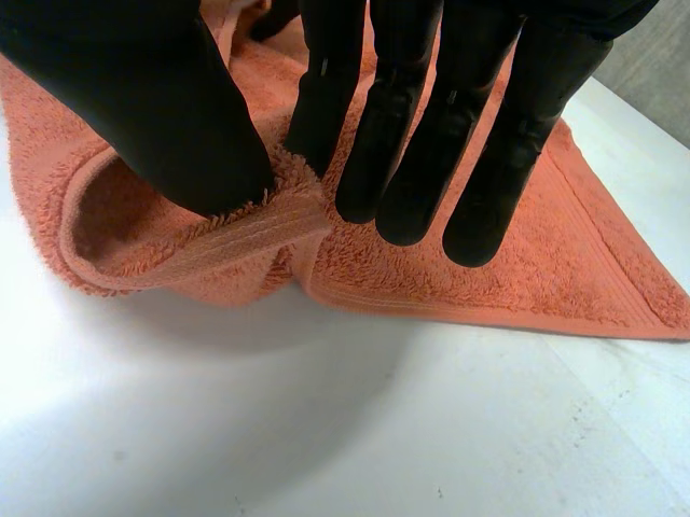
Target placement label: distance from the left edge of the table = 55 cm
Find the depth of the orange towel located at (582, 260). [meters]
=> 0.257 m.
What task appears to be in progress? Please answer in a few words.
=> Grasping or handling a towel.
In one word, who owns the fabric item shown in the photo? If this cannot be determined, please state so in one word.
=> Unknown.
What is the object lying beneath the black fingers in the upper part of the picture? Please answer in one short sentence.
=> It is an orange terry cloth towel.
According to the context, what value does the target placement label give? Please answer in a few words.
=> 55 cm.
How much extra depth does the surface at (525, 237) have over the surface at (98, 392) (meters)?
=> 0.123 m.
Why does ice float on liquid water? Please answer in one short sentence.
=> Ice floats because it is less dense than liquid water.
